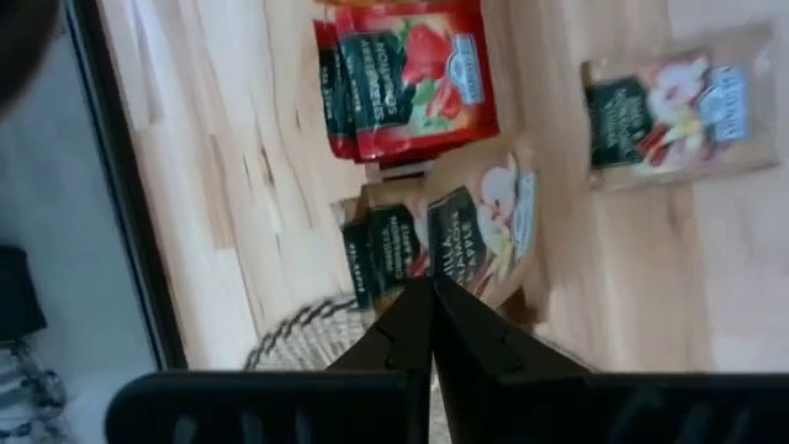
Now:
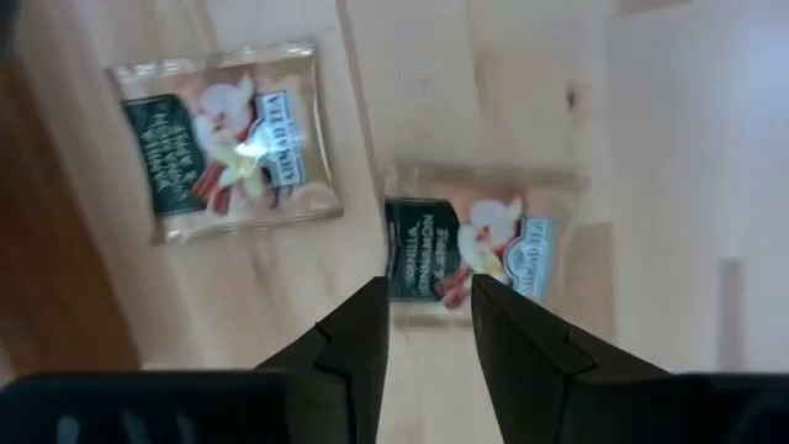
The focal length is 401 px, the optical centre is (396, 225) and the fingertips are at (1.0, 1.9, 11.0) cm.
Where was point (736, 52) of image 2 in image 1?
out of view
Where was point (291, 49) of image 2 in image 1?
[748, 31]
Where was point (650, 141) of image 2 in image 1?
out of view
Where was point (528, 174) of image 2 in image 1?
out of view
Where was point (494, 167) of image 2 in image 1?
out of view
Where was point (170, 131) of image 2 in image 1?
[627, 101]
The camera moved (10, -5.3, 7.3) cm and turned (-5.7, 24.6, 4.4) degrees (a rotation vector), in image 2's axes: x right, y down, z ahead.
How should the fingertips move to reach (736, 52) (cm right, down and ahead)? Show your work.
In image 1: out of view, so can't triangulate
Estimated depth: about 14.1 cm
Right of the camera: about 12.1 cm
Down from the camera: about -6.2 cm
From the fingertips = (right, down, depth) - fingertips = (12.1, -6.2, 14.1) - (1.0, 1.9, 11.0) = (11.1, -8.1, 3.1) cm
Between the fingers? no
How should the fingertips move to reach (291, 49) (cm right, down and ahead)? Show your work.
In image 1: (748, 31)
Lens distortion: small
Without the rotation = (748, 31) rotated by (5.7, -24.6, -4.4) degrees = (512, 12)
Disparity in x = 512 - 291 = 221 px
Pixels from centre = 512 - 396 = 116 px
Depth = (focal length * move right - pixels from centre * move ahead) / disparity = (401 * 10 - 116 * 7.3) / 221 = (4010 - 846.8) / 221 = 3163.2 / 221 = 14.3 cm
Right of the camera = (x - centre x) * depth / focal length = (291 - 396) * 14.3 / 401 = -3.7 cm
Down from the camera = (y - centre y) * depth / focal length = (49 - 225) * 14.3 / 401 = -6.3 cm
From the fingertips = (right, down, depth) - fingertips = (-3.7, -6.3, 14.3) - (1.0, 1.9, 11.0) = (-4.7, -8.2, 3.3) cm
Between the fingers? no
